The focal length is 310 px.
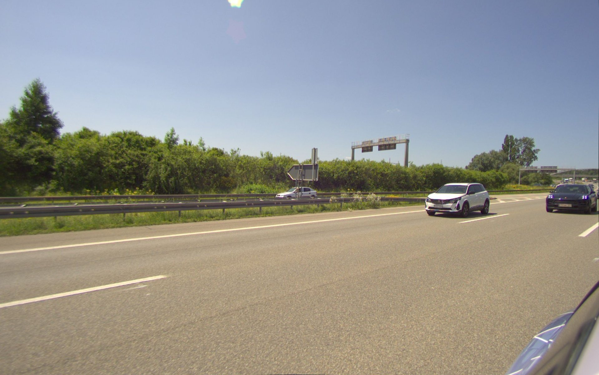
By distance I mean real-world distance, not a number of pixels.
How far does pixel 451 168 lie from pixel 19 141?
190 feet

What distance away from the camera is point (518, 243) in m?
7.91

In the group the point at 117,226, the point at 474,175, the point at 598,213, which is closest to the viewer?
the point at 117,226

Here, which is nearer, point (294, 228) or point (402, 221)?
point (294, 228)

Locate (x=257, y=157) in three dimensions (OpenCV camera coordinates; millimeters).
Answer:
(-4953, -3322, 40642)

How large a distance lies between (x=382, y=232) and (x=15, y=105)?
34.6m

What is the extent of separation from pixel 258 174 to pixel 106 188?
50.4ft

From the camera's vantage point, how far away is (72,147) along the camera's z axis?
95.8 feet

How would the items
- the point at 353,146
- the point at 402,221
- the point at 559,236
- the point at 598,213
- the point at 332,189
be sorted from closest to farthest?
1. the point at 559,236
2. the point at 402,221
3. the point at 598,213
4. the point at 332,189
5. the point at 353,146

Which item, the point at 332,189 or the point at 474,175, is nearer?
the point at 332,189

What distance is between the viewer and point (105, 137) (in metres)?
30.0

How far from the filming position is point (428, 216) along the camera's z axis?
1484 cm

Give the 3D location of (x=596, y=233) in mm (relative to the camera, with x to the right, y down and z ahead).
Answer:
(9288, 1481, 9557)

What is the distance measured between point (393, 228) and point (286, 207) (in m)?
6.97

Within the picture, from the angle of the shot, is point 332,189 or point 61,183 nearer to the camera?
point 61,183

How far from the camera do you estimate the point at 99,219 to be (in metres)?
10.7

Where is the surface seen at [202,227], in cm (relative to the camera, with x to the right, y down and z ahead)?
(-322, 144, 1074)

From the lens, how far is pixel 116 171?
2837 centimetres

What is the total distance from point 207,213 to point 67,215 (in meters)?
4.75

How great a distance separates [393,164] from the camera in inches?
1887

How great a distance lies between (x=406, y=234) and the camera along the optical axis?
9263 millimetres

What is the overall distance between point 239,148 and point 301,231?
28396 millimetres

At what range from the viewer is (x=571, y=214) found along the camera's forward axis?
15.7m
